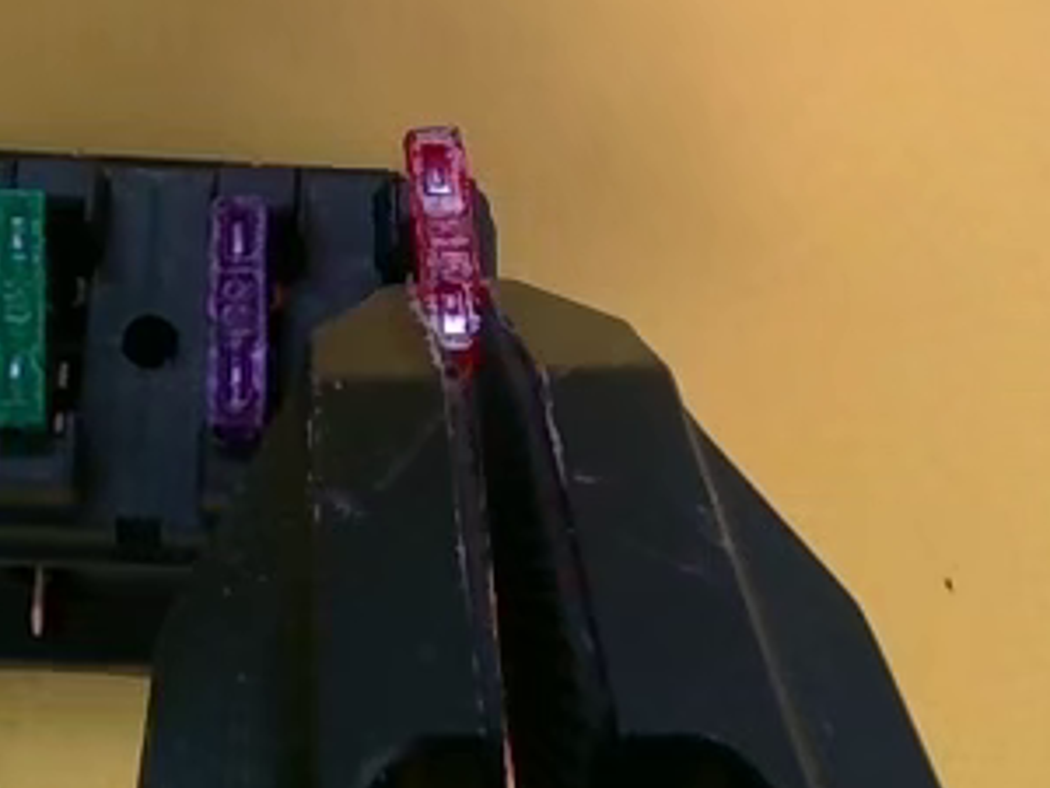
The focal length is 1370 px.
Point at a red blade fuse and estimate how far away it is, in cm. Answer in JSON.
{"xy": [446, 239], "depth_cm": 11.0}
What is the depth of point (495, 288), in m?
0.10
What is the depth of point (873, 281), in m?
0.16
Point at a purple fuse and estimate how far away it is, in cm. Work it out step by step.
Position in the image: (243, 215)
Edge pixels: (238, 197), (238, 443)
Apparent size = 443 - 197 = 246 px
Physical size ≈ 2.4 cm
Depth = focal length * physical size / apparent size = 1370 * 2.4 / 246 = 13.4 cm
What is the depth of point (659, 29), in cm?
16.8
